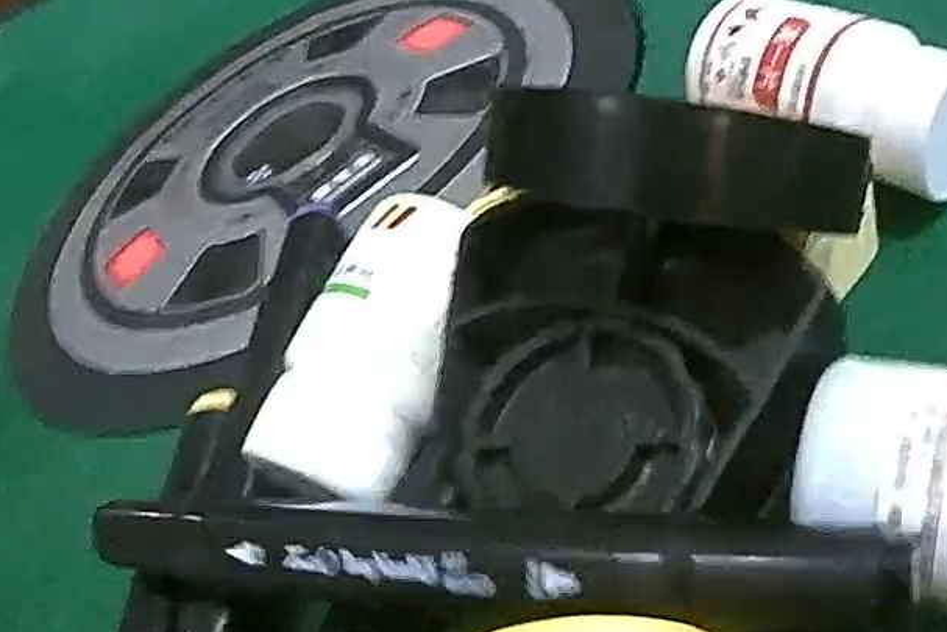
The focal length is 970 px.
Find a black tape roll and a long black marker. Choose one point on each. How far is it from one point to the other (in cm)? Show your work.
Black tape roll: at (676, 158), depth ≈ 12.2 cm
Long black marker: at (504, 575), depth ≈ 12.1 cm
Difference in the image plane ≈ 5.8 cm
Depth difference = 12.2 − 12.1 = 0.1 cm
Total distance = √(difference in the image plane² + depth difference²) = √(5.8² + 0.1²) = 5.8 cm
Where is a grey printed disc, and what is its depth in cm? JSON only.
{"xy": [223, 205], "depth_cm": 27.8}
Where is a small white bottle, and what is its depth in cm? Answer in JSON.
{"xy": [356, 361], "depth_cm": 16.6}
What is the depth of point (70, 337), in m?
0.26
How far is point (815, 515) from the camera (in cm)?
12.2
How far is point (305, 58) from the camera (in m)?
0.33
